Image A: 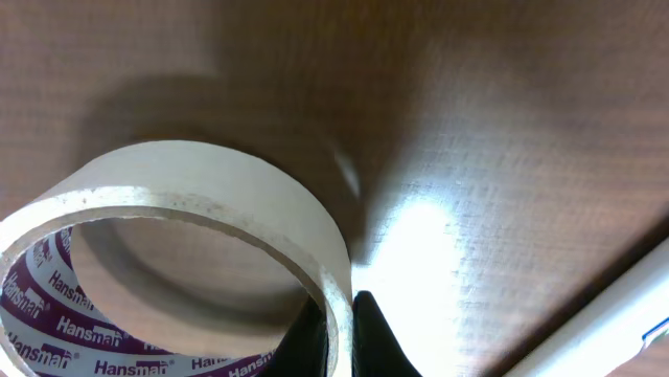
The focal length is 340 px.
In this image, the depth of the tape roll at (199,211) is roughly 6.4 cm.
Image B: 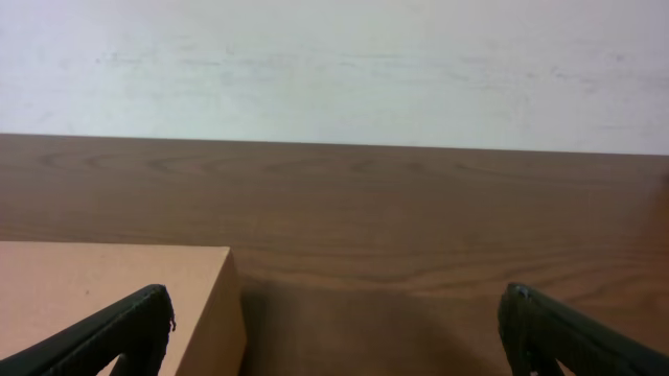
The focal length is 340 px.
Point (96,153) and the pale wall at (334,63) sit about 43.3 cm from each other.
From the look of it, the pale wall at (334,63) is 55.4 cm from the camera.
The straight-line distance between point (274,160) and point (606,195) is 49.1 cm.
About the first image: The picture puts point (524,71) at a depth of 7.2 cm.
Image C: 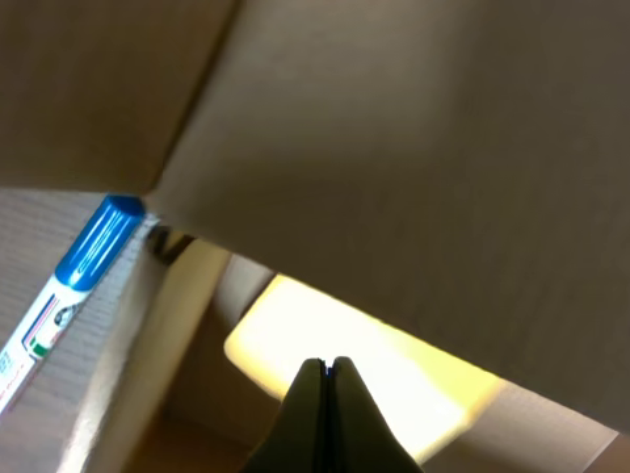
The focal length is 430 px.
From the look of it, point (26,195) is 16.2 cm from the camera.
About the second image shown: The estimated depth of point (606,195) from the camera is 46.8 cm.
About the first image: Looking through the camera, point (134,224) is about 10.5 cm away.
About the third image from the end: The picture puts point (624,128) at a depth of 7.6 cm.
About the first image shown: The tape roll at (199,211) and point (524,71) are 7.2 cm apart.
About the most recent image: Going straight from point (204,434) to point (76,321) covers 7.4 cm.
